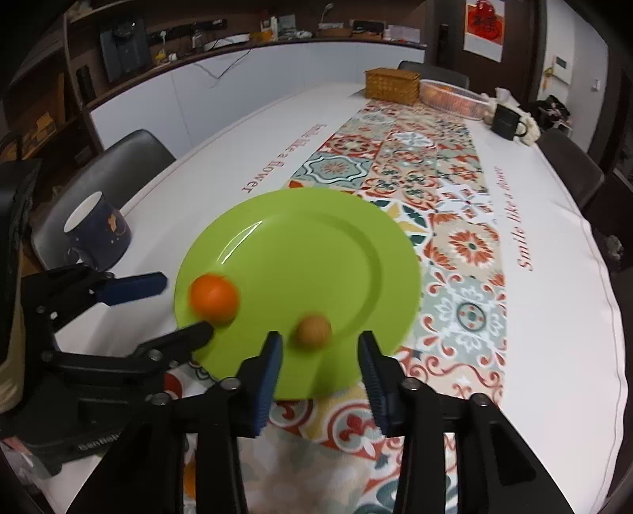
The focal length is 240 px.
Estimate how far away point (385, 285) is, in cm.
19.7
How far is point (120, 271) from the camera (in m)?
0.241
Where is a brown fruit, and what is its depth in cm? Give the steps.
Location: (313, 331)
Edges: (295, 331), (331, 331)
Apparent size = 331 − 295 = 36 px
Actual size ≈ 2.5 cm
Distance from the camera = focal length × actual size / apparent size = 240 × 2.5 / 36 = 16.7 cm
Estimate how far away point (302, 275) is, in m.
0.219
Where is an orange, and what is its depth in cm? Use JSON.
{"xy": [214, 297], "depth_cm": 16.6}
